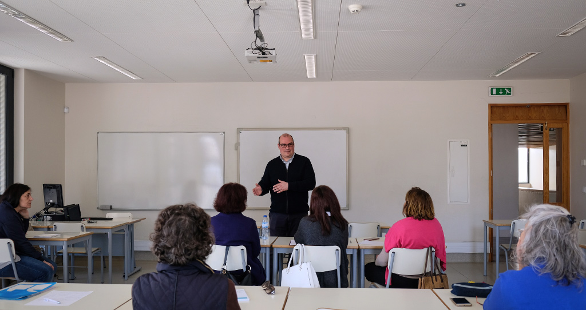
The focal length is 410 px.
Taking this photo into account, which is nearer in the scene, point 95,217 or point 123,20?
point 123,20

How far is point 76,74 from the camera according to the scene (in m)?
6.12

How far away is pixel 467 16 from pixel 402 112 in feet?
9.30

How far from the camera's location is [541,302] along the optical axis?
1.47 m

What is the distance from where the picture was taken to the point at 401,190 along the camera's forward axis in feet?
21.4

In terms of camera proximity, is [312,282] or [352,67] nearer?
[312,282]

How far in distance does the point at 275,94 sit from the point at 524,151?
4.14 metres

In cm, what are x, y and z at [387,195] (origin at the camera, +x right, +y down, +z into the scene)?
(148, 64, 654)

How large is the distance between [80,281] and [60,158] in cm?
224

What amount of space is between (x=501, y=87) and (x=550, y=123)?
102cm

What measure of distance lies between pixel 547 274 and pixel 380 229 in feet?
10.9

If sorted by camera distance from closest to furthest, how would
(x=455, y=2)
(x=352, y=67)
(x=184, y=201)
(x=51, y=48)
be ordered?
(x=455, y=2), (x=51, y=48), (x=352, y=67), (x=184, y=201)

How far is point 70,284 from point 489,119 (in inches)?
239

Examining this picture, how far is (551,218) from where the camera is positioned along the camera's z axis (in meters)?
1.50

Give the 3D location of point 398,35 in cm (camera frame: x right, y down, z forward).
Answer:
(110, -124, 432)

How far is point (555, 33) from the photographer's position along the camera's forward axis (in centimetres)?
423

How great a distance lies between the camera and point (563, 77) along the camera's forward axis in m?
6.32

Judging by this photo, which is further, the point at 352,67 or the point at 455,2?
the point at 352,67

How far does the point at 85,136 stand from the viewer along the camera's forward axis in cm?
678

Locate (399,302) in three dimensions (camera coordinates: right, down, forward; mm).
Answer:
(542, 756, 2117)

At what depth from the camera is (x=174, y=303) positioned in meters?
1.53

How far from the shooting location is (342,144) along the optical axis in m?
6.53

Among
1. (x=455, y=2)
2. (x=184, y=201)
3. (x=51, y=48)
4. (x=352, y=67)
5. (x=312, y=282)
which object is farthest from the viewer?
(x=184, y=201)
